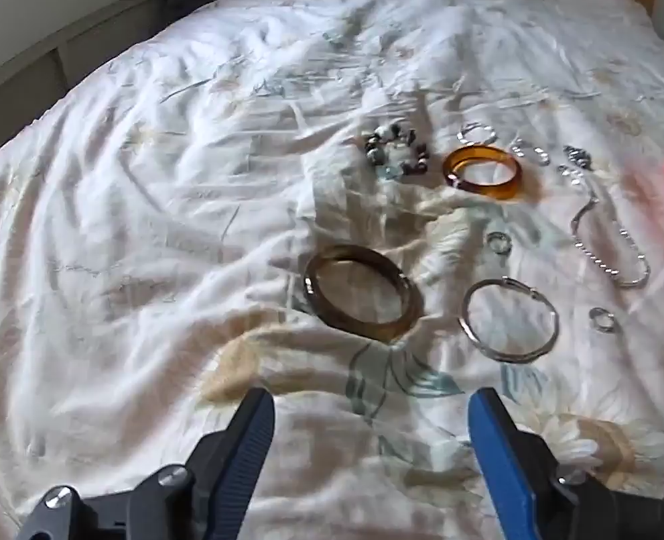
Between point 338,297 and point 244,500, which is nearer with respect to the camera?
point 244,500

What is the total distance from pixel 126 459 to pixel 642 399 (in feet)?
1.008

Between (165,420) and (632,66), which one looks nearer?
(165,420)

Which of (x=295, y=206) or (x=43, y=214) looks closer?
(x=295, y=206)

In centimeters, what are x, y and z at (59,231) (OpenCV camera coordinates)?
(-25.7, -3.8, 32.4)

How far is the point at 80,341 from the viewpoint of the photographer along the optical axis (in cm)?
25.1

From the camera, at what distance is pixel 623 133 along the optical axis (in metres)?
0.402

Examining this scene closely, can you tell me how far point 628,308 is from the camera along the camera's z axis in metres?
0.250

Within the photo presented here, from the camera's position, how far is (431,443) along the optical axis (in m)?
0.194

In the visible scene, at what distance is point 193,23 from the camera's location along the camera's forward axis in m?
0.993

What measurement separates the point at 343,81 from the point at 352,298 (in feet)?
1.136

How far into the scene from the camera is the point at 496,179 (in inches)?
13.95

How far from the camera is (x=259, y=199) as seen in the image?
13.04 inches

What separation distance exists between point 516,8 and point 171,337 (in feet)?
3.751

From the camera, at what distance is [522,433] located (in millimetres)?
84

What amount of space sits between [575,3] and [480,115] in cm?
115.9

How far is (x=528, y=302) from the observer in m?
0.263

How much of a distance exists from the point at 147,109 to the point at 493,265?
48.1 centimetres

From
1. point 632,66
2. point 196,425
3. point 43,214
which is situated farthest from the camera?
point 632,66

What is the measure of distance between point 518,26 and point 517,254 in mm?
753

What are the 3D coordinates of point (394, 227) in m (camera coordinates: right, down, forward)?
(0.047, -0.032, 0.311)

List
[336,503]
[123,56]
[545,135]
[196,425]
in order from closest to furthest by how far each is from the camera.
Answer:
[336,503]
[196,425]
[545,135]
[123,56]

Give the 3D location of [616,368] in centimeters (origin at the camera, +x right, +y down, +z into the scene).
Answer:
(17.5, 6.0, 20.5)
